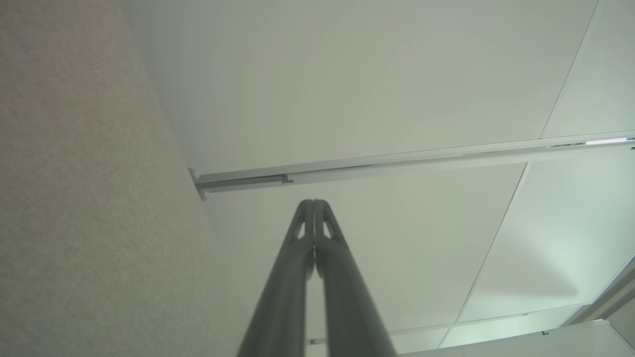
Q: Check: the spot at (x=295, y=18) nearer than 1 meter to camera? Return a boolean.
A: True
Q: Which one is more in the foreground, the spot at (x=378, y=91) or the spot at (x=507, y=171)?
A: spot at (x=378, y=91)
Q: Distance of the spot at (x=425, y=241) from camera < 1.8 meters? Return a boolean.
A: True
